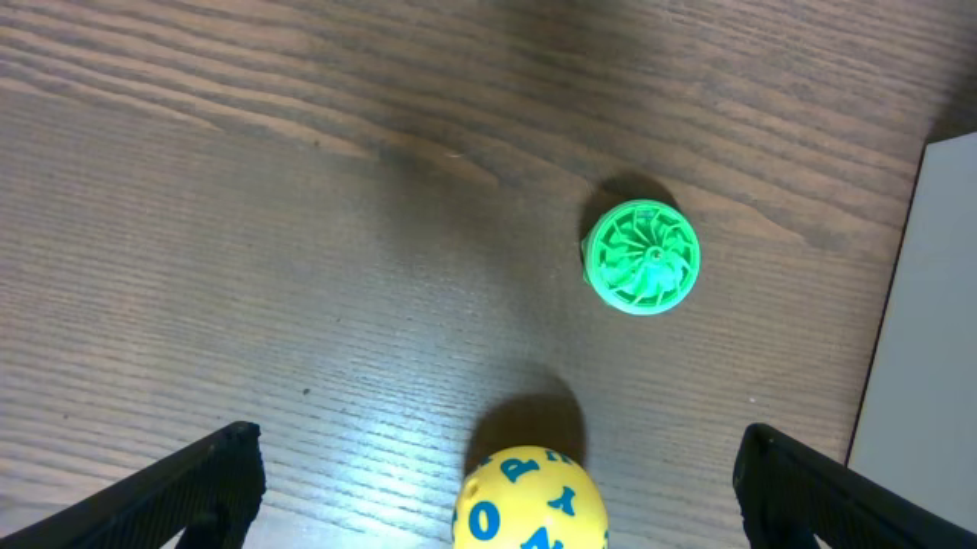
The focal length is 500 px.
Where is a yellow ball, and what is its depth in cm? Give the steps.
Position in the image: (530, 505)
Endpoints: (458, 497), (600, 497)
Span in the image = 600 - 458 = 142 px
Physical span ≈ 5.8 cm
Depth = focal length × physical span / span in the image = 500 × 5.8 / 142 = 20.4 cm
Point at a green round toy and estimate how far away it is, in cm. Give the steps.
Position in the image: (638, 244)
Endpoints: (602, 217), (683, 298)
Span in the image = √((683 - 602)² + (298 - 217)²) = 115 px
Physical span ≈ 5.2 cm
Depth = focal length × physical span / span in the image = 500 × 5.2 / 115 = 22.6 cm
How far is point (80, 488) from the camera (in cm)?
23.4
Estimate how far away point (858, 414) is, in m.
0.26
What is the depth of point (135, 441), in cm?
23.5
